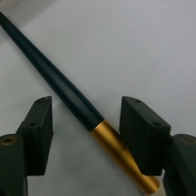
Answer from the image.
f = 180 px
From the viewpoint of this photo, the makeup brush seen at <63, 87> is 11.0 cm away.
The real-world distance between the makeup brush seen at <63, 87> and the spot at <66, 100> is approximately 0.8 cm.
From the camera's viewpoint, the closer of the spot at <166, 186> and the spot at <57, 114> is the spot at <166, 186>.
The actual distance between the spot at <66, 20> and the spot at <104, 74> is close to 4.7 cm.
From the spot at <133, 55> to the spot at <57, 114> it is 6.5 cm.
